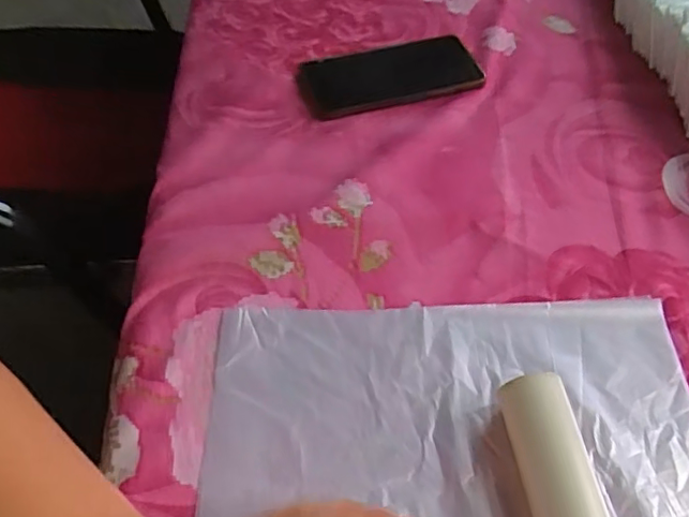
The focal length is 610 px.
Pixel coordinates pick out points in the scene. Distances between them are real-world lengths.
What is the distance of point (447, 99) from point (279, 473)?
1.164 ft

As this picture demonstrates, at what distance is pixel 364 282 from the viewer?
17.45 inches

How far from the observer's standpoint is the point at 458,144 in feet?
1.710

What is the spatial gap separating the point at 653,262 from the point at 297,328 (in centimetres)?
26.6

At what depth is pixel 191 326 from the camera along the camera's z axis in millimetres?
420

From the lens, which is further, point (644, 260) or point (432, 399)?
point (644, 260)

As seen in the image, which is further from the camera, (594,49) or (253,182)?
(594,49)

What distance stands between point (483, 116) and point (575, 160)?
0.088m

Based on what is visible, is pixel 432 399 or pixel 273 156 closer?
pixel 432 399

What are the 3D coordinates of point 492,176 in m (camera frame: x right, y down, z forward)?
(0.121, -0.067, 0.499)

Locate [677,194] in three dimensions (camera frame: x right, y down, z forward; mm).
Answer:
(269, -51, 484)

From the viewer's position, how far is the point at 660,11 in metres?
0.553

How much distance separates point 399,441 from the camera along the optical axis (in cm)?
37.2

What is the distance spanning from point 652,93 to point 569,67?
3.15 inches

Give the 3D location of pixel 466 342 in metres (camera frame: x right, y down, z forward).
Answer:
(0.082, 0.057, 0.410)

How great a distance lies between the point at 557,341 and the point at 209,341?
23.4 cm

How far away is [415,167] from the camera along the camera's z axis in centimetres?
49.9

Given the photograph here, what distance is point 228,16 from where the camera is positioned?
0.627m

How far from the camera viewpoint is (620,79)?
0.577 meters

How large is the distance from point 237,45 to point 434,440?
428 mm

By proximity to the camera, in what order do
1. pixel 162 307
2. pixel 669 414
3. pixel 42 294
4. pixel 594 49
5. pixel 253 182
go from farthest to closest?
pixel 42 294
pixel 594 49
pixel 253 182
pixel 162 307
pixel 669 414

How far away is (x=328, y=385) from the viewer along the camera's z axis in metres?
0.394

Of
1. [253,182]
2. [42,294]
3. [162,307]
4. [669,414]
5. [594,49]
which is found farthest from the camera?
[42,294]
